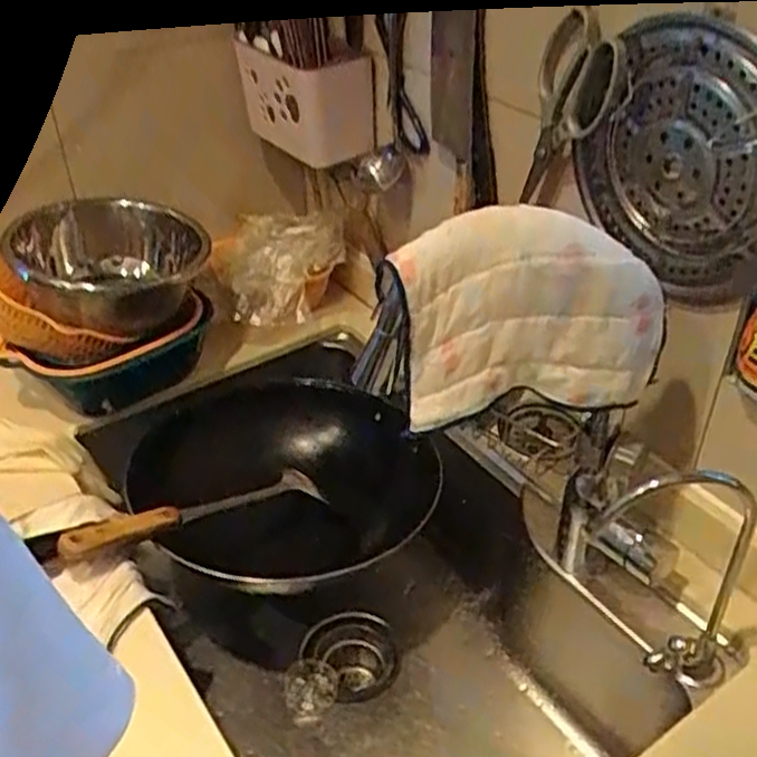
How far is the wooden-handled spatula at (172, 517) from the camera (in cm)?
85.5
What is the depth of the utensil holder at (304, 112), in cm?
101.6
